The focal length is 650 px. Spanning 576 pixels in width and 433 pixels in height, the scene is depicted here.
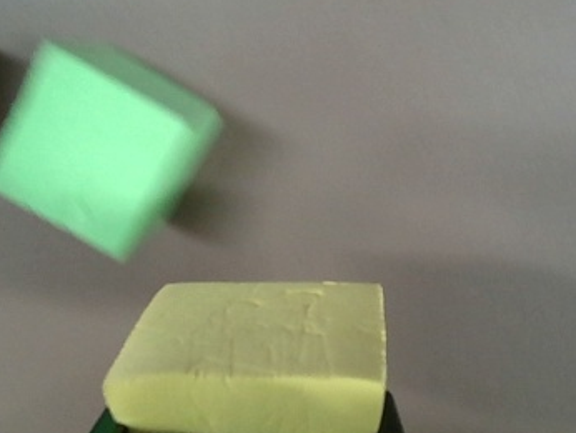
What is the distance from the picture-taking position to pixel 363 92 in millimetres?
284

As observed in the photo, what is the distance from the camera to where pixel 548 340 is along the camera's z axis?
310mm

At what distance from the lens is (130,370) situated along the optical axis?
0.143 meters

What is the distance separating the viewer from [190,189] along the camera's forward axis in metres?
0.302

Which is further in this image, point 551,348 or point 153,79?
point 551,348

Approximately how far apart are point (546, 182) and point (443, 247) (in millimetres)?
55

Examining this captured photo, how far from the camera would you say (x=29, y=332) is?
32.9 cm

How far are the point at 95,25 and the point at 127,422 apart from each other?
0.200 meters

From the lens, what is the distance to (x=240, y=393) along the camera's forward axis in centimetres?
13.9

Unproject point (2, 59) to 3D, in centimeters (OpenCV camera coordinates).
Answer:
(-13.0, -7.2, 29.3)

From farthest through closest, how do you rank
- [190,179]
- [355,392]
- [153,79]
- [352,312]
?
[190,179]
[153,79]
[352,312]
[355,392]

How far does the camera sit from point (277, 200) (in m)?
0.301

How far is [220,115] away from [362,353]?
0.171m

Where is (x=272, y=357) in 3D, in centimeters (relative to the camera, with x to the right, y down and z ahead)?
(-0.4, 3.2, 14.7)

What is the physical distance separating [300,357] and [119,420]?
4.2cm

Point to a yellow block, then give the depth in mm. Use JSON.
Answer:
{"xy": [248, 375], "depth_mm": 139}

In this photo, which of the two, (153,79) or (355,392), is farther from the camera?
(153,79)

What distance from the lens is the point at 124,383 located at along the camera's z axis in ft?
0.461
